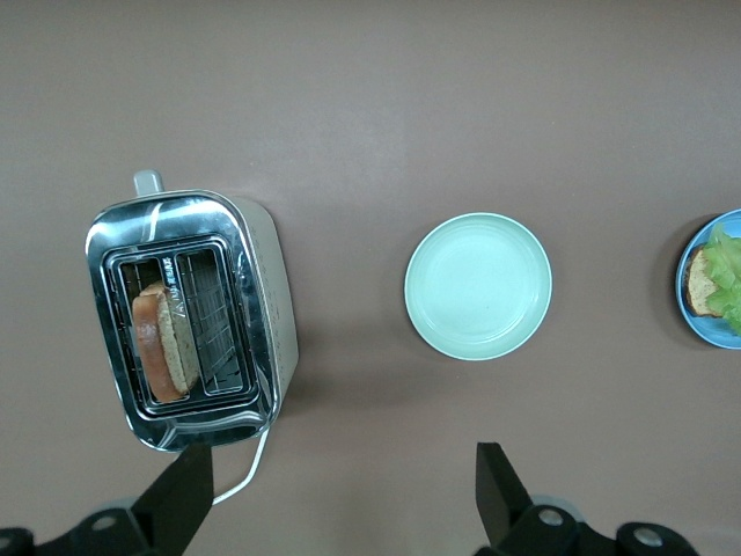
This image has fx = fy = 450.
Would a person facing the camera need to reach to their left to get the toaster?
No
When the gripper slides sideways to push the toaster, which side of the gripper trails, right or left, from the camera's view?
Right
